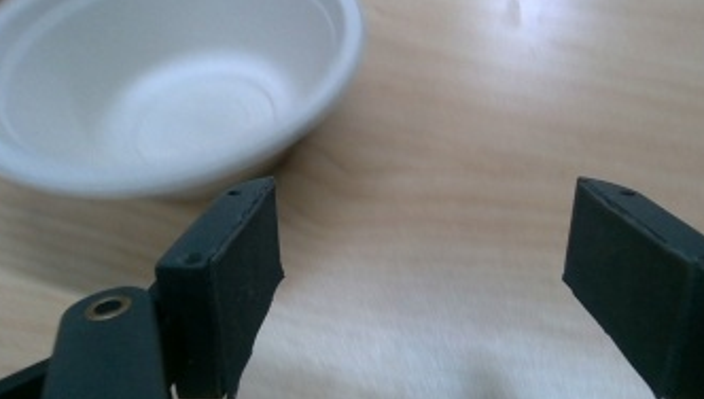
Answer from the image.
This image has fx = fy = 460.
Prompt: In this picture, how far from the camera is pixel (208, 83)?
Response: approx. 21.2 cm

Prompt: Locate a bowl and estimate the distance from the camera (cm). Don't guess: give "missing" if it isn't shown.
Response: (151, 64), 21.3 cm

